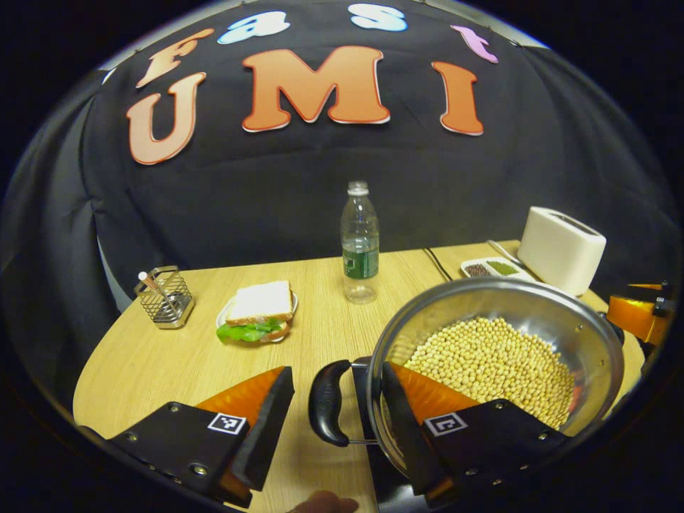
<question>quick q: pixel column 397, row 380 farther from cam than pixel column 231, row 395? Return a boolean.</question>
<answer>true</answer>
<question>Estimate the camera's range to pixel column 255, row 402. Report lengths in millimeters. Use a full sentence.</question>
<answer>Relative to the camera, pixel column 255, row 402 sits at a depth of 82 mm.</answer>
<question>How far does pixel column 451, row 397 lie from the point of view of this shot (millimeters)? Use a full sentence.</question>
<answer>The distance from the camera to pixel column 451, row 397 is 79 mm.</answer>
<question>what depth is pixel column 248, row 397 at
Report lengths in millimeters. Use a full sentence.</question>
<answer>Along the camera's viewing axis, pixel column 248, row 397 is 86 mm out.</answer>
<question>Next, the distance between pixel column 231, row 395 and pixel column 255, row 402. Report lengths in millimeters. Use a full sentence.</question>
<answer>A straight line from pixel column 231, row 395 to pixel column 255, row 402 would be 15 mm long.</answer>
<question>Give me the direct distance from pixel column 248, row 397 to pixel column 451, row 397. Report lengths in millimeters. Use a full sentence.</question>
<answer>In the real scene, pixel column 248, row 397 and pixel column 451, row 397 are separated by 99 mm, point to point.</answer>
